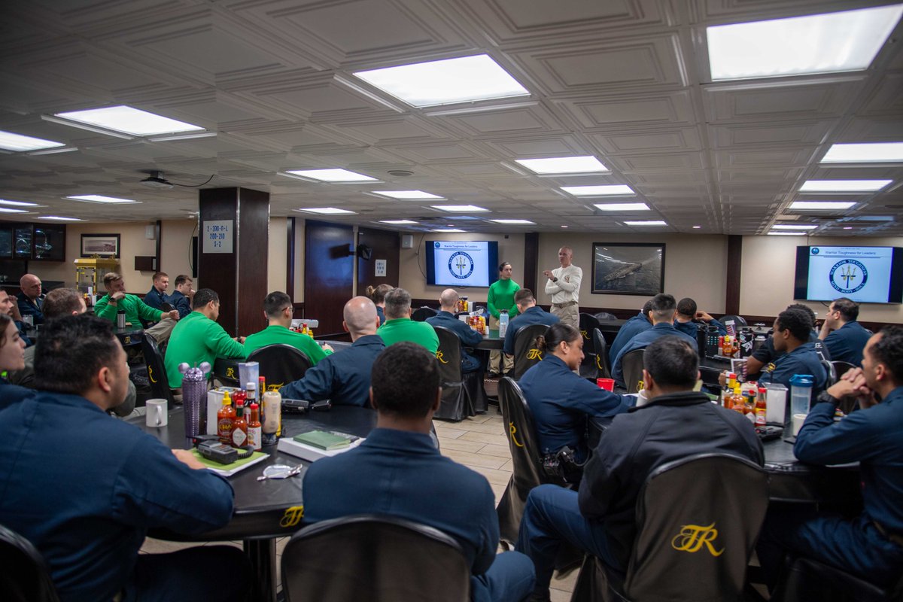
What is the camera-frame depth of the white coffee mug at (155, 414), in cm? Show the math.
Edges: (156, 398), (156, 427)
Actual size parallel to the image plane ~ 12.0 cm
Apparent size = 427 - 398 = 29 px
Focal length ~ 560 px
Depth = focal length * actual size / apparent size = 560 * 12.0 / 29 = 231.7 cm
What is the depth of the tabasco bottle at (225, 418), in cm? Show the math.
Edges: (229, 392), (222, 442)
Actual size parallel to the image plane ~ 18.3 cm
Apparent size = sqrt((229 - 222)**2 + (442 - 392)**2) = 50 px
Depth = focal length * actual size / apparent size = 560 * 18.3 / 50 = 205.0 cm
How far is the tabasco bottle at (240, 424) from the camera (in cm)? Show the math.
Edges: (241, 400), (241, 448)
Actual size parallel to the image plane ~ 17.2 cm
Apparent size = 448 - 400 = 48 px
Depth = focal length * actual size / apparent size = 560 * 17.2 / 48 = 200.7 cm
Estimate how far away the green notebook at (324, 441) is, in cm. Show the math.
Edges: (294, 436), (349, 445)
Actual size parallel to the image plane ~ 20.6 cm
Apparent size = sqrt((349 - 294)**2 + (445 - 436)**2) = 56 px
Depth = focal length * actual size / apparent size = 560 * 20.6 / 56 = 206.0 cm
